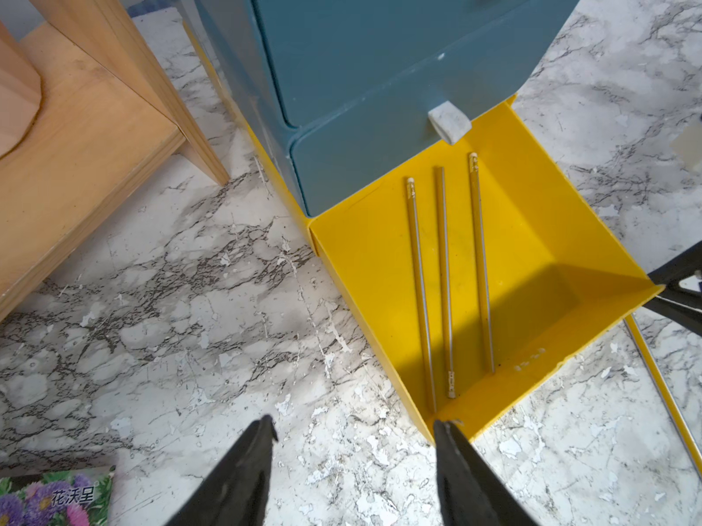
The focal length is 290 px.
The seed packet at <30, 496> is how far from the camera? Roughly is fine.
0.20 meters
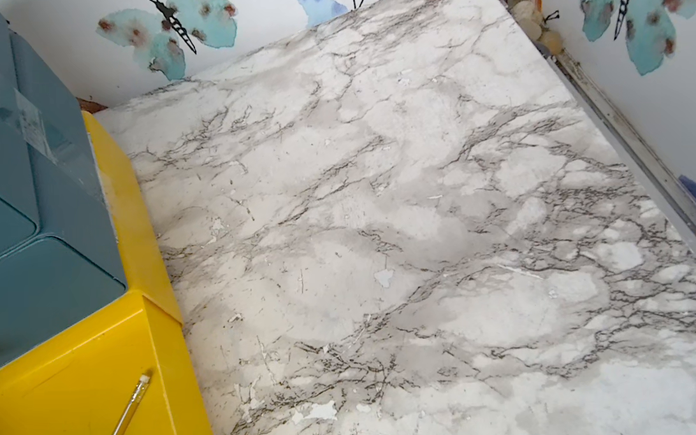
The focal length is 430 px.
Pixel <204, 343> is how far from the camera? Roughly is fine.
0.34 meters
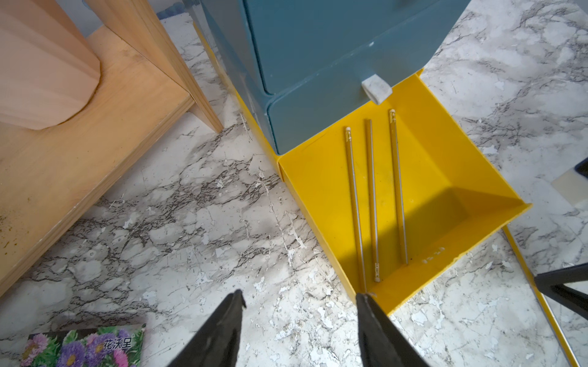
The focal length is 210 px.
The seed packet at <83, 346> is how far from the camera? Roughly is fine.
0.21 meters
